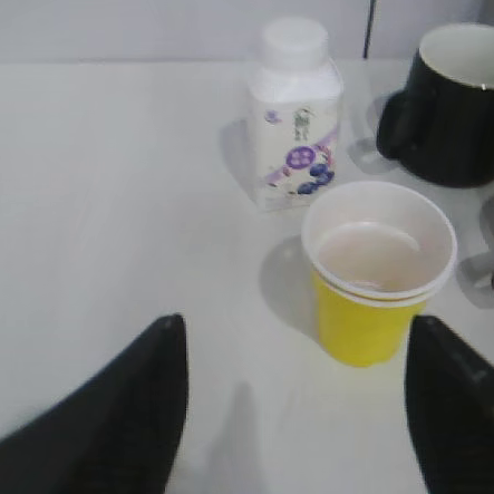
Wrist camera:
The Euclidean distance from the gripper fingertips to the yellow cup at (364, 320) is 13.9cm.
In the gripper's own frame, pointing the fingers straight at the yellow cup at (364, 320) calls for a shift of 3.4cm right and 6.4cm down.
